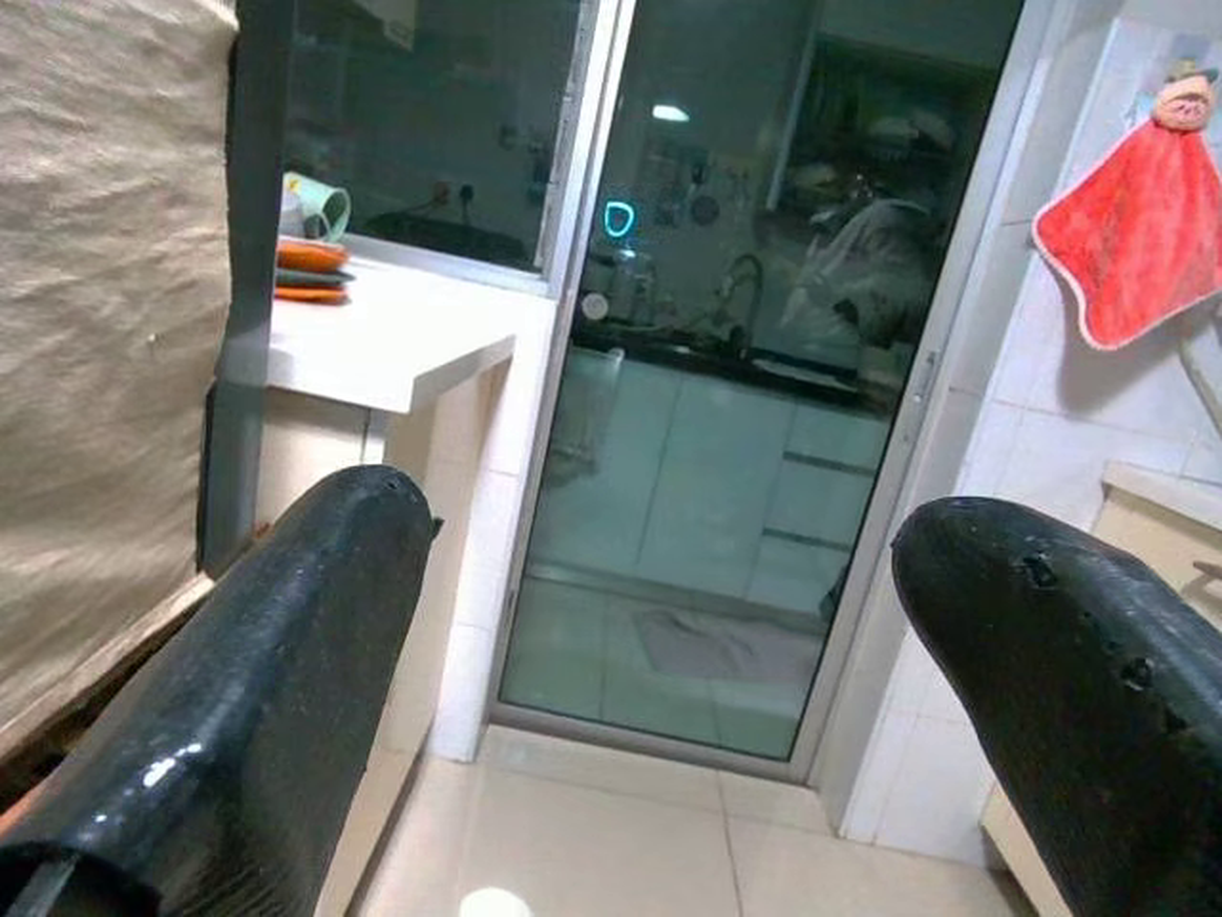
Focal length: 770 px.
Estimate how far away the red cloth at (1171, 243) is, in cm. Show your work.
Actual size ≈ 21.2 cm
Opposite edges: (1115, 145), (1204, 301)
Size in pixels = sqrt((1204 - 1115)^2 + (301 - 145)^2) = 180 px
Distance = focal length * actual size / size in pixels = 770 * 21.2 / 180 = 90.7 cm
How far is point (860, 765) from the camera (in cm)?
117.3
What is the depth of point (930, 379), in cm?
108.8
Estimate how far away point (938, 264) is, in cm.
109.9
